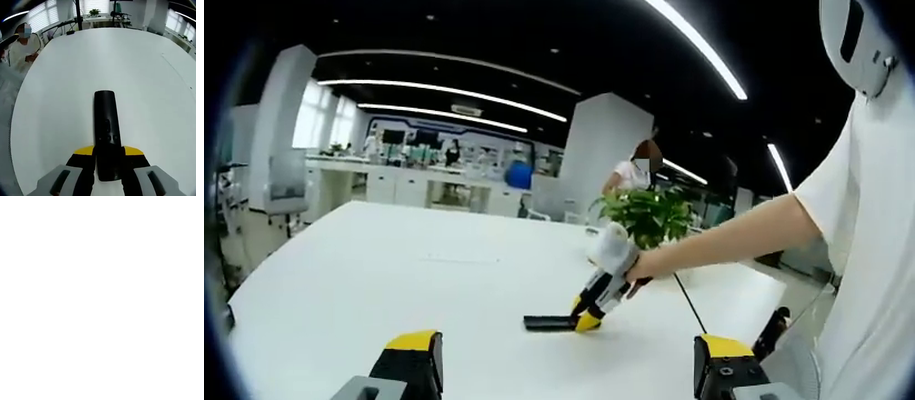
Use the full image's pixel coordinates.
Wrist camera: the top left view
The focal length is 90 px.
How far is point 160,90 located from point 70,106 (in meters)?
0.227

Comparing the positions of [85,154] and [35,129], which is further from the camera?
[35,129]

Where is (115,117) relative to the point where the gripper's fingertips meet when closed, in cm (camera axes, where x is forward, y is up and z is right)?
(1.2, 3.2, 0.2)

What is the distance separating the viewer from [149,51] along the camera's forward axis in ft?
0.941

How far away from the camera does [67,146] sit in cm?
13.9

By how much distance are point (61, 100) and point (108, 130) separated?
5.21 inches

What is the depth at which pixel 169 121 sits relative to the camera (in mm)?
140

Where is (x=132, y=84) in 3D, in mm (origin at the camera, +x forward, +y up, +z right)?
(198, 35, 85)

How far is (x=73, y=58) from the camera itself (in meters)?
0.280

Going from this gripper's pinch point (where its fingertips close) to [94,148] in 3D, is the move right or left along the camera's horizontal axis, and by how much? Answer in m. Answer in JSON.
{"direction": "left", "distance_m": 0.032}

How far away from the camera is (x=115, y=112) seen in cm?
13.9

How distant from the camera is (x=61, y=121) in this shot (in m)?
0.166

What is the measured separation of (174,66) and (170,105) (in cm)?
22.1

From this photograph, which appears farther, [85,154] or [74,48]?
[74,48]

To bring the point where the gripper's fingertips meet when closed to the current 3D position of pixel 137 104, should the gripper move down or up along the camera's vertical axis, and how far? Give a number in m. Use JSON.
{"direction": "up", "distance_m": 0.051}

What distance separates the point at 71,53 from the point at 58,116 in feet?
0.830

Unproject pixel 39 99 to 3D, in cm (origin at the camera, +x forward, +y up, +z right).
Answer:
(20.3, 0.0, -16.7)

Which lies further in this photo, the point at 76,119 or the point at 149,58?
the point at 149,58

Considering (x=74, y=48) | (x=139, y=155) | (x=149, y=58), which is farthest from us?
(x=74, y=48)

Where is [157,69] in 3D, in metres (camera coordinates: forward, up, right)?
(0.224, 0.099, 0.194)

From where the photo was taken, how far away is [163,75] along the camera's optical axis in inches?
8.31

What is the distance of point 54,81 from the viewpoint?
22.9 cm

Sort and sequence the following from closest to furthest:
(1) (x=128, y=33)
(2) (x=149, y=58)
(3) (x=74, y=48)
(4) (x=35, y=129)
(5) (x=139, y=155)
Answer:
(5) (x=139, y=155)
(4) (x=35, y=129)
(2) (x=149, y=58)
(3) (x=74, y=48)
(1) (x=128, y=33)

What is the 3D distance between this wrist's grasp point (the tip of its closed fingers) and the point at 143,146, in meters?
0.063

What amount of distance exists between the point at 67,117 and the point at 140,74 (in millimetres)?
215

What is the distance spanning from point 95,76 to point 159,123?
192mm

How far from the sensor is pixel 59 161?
0.404 ft
